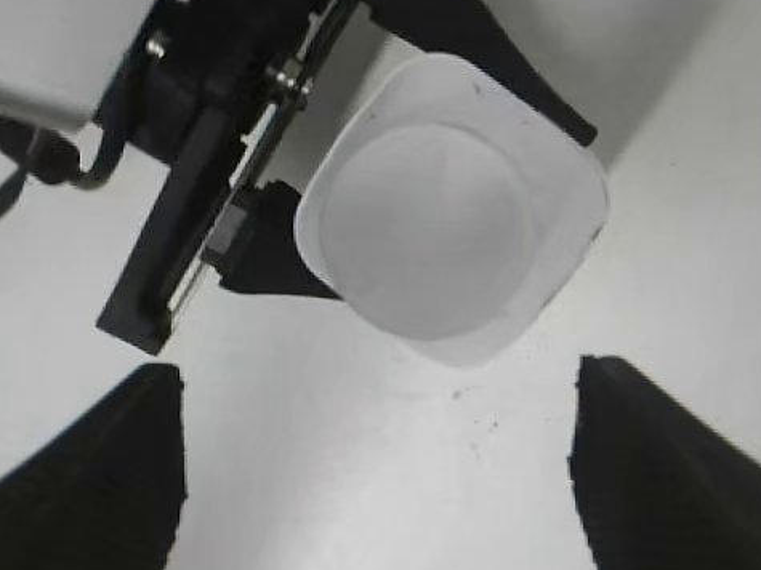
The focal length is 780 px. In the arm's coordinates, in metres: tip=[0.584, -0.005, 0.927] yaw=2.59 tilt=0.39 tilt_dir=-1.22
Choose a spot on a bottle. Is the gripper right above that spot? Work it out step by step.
Bottle: at (567, 229)
Going straight down, the gripper lands at: (427, 357)
Gap right in the picture ≈ 0.024 m
Gap up in the picture ≈ 0.022 m
Picture right, in the arm's axes = (cos(yaw), sin(yaw)) = (cos(2.59), sin(2.59)) = (-0.852, 0.524)
Picture up, in the arm's axes = (-sin(yaw), cos(yaw)) = (-0.524, -0.852)
Move = gap right × picture right + gap up × picture up = 0.024 × (-0.852, 0.524) + 0.022 × (-0.524, -0.852) = (-0.032, -0.006) m
New position = tip + move = (0.584, -0.005) + (-0.032, -0.006) = (0.552, -0.011) m
Distance to move = √((-0.032)² + (-0.006)²) = 0.033 m
Lined up (within 0.02 m)? 0.033 ≥ 0.02, so no
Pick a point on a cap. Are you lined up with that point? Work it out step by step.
Cap: at (433, 212)
Going straight down, the gripper lands at: (427, 357)
Gap right in the picture ≈ 0.001 m
Gap up in the picture ≈ 0.029 m
Picture right, in the arm's axes = (cos(yaw), sin(yaw)) = (cos(2.59), sin(2.59)) = (-0.852, 0.524)
Picture up, in the arm's axes = (-sin(yaw), cos(yaw)) = (-0.524, -0.852)
Move = gap right × picture right + gap up × picture up = 0.001 × (-0.852, 0.524) + 0.029 × (-0.524, -0.852) = (-0.016, -0.024) m
New position = tip + move = (0.584, -0.005) + (-0.016, -0.024) = (0.568, -0.029) m
Distance to move = √((-0.016)² + (-0.024)²) = 0.029 m
Lined up (within 0.02 m)? 0.029 ≥ 0.02, so no
